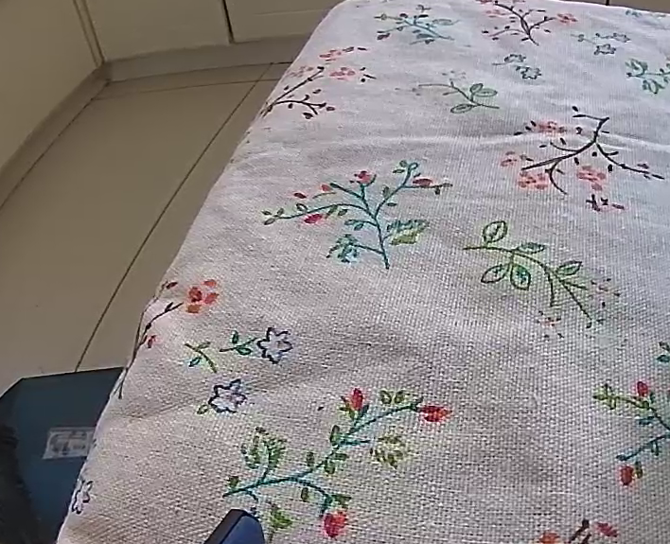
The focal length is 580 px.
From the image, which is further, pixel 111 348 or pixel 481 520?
pixel 111 348

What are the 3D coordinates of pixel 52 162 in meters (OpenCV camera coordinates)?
(-0.628, -0.249, 1.153)

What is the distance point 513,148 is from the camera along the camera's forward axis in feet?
0.624

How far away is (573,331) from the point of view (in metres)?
0.138

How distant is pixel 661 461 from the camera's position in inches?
4.32

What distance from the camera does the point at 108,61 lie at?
1282 mm

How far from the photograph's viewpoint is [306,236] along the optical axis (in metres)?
0.176

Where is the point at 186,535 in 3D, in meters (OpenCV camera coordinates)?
(-0.036, 0.057, 0.119)

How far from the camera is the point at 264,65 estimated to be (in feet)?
3.954

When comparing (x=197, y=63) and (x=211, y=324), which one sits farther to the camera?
(x=197, y=63)

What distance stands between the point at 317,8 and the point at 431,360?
1.078m

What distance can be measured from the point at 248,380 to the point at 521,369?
0.068m

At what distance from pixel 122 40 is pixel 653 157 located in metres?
1.319

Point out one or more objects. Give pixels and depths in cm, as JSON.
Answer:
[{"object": "floral tablecloth", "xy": [410, 324], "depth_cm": 14.8}, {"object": "dustpan", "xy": [50, 438], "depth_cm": 65.8}, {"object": "tiled floor", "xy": [79, 192], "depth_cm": 104.4}]

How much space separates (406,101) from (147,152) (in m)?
0.959

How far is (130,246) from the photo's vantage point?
2.944ft

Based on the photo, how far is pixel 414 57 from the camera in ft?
0.788

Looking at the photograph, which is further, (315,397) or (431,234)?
(431,234)
